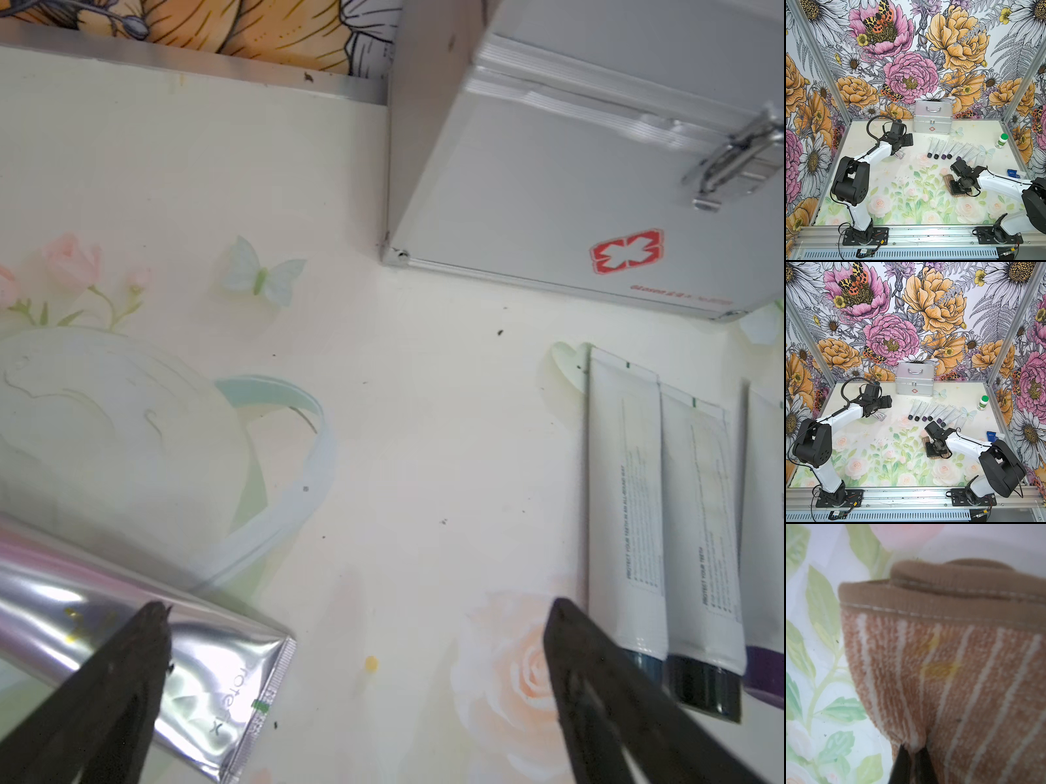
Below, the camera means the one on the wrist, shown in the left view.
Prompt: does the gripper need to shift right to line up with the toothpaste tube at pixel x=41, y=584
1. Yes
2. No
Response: 2.

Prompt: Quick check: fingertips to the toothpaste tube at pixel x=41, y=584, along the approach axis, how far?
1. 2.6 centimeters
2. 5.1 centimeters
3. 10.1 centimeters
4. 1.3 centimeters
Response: 2.

